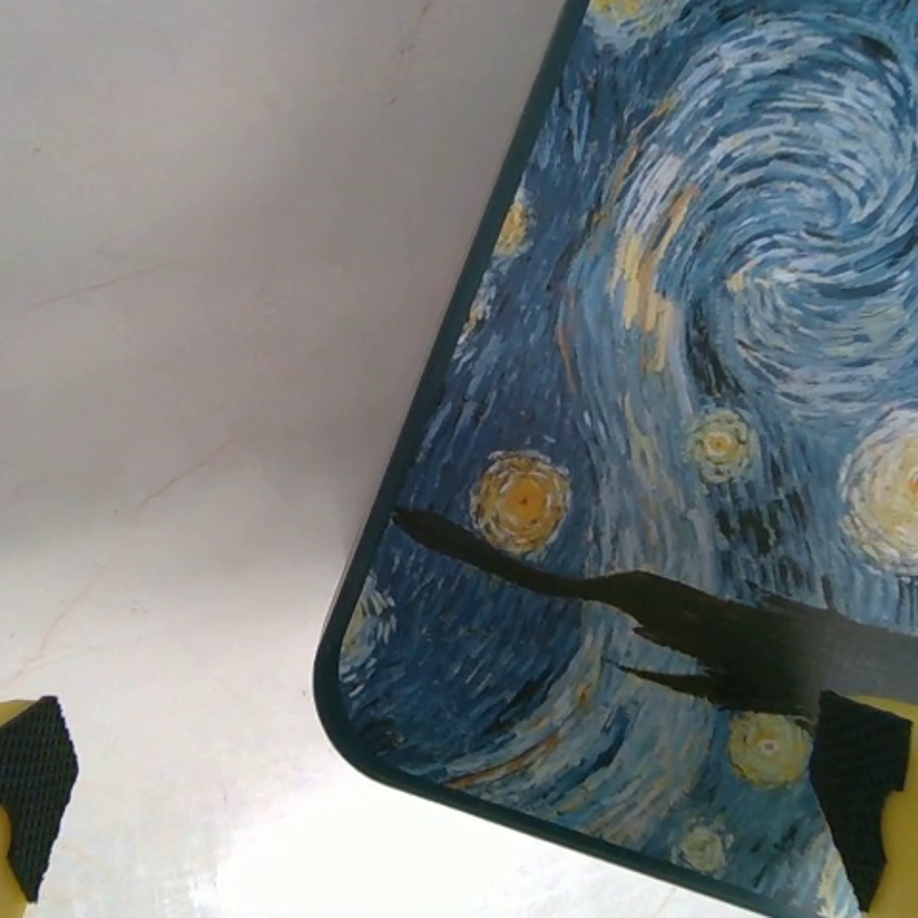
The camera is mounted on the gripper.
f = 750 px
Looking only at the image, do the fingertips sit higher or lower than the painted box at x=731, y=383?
lower
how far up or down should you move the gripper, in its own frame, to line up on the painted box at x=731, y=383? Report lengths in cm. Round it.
up by 4 cm
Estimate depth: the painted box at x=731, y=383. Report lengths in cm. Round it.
~10 cm
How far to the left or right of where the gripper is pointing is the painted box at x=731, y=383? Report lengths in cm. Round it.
right by 4 cm
